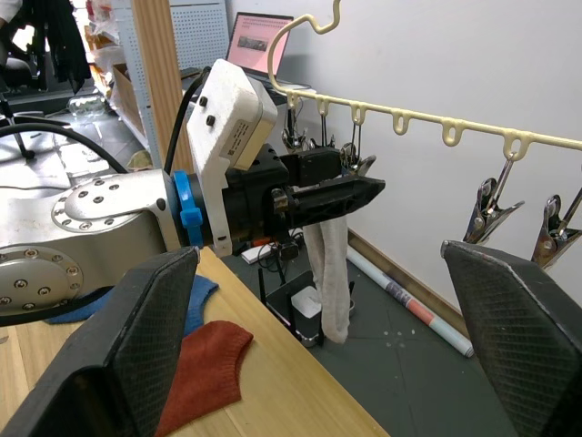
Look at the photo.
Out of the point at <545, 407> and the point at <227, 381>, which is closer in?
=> Should be the point at <545, 407>.
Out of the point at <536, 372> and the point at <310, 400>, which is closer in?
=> Should be the point at <536, 372>.
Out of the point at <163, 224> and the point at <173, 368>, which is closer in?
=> Should be the point at <173, 368>.
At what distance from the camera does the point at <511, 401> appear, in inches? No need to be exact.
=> Roughly 3 inches.
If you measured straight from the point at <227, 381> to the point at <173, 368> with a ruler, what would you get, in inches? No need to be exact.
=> Around 11 inches.
